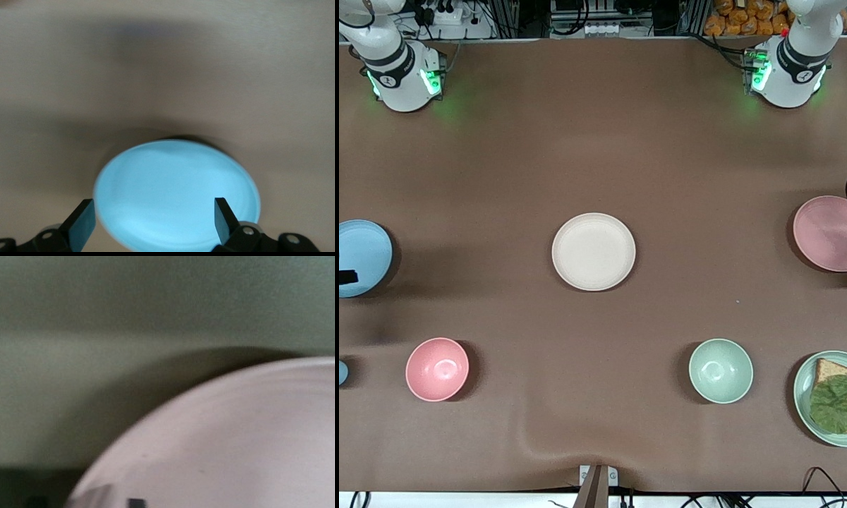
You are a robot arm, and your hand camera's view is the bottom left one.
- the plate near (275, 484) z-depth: 171 millimeters.
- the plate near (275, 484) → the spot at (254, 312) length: 70 millimeters.
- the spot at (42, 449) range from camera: 160 millimeters.
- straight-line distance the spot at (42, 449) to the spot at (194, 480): 63 millimeters.
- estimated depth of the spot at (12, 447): 157 millimeters.
